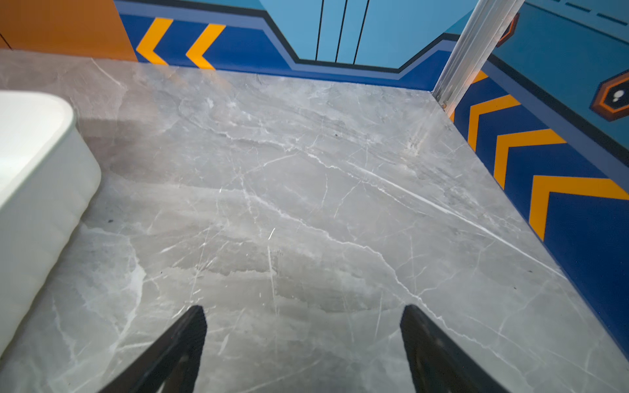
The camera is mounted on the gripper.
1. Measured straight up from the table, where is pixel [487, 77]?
4.4 cm
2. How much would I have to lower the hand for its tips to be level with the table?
7.2 cm
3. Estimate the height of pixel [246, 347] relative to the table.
0.0 cm
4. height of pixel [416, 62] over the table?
2.5 cm
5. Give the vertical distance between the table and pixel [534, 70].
8.1 cm
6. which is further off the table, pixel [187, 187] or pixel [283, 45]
pixel [283, 45]
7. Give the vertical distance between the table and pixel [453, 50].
5.1 cm
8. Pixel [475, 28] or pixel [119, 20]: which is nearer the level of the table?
pixel [119, 20]
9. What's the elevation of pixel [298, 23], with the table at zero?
6.0 cm
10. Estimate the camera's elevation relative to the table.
17.7 cm
